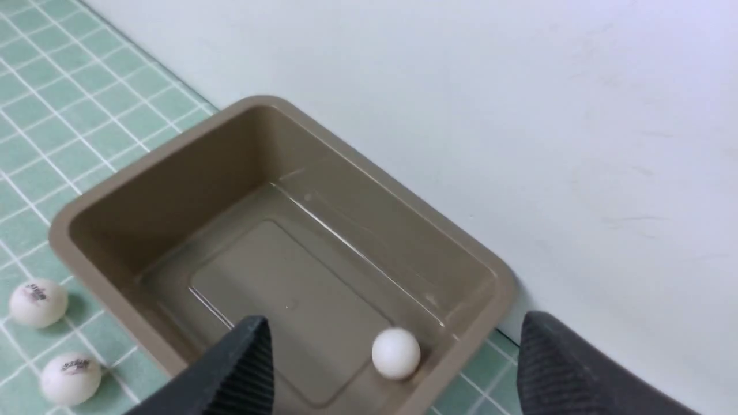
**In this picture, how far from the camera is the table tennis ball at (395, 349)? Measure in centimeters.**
41.3 cm.

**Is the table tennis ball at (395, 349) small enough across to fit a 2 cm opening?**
No.

